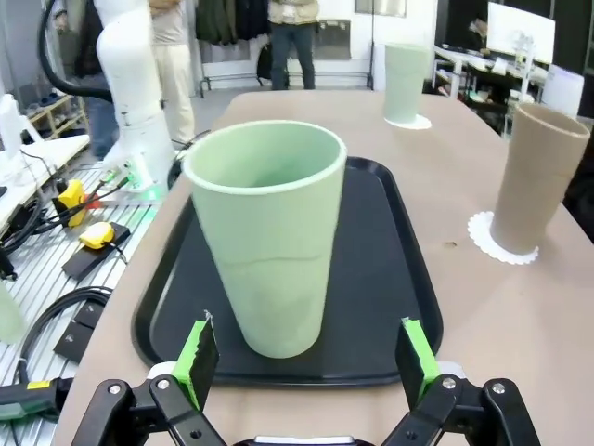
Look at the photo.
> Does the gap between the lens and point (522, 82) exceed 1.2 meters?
Yes.
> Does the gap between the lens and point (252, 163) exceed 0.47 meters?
No.
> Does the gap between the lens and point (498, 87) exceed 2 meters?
Yes.
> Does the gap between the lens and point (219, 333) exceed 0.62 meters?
No.
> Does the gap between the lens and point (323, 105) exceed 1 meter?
No.
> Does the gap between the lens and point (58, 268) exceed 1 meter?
No.
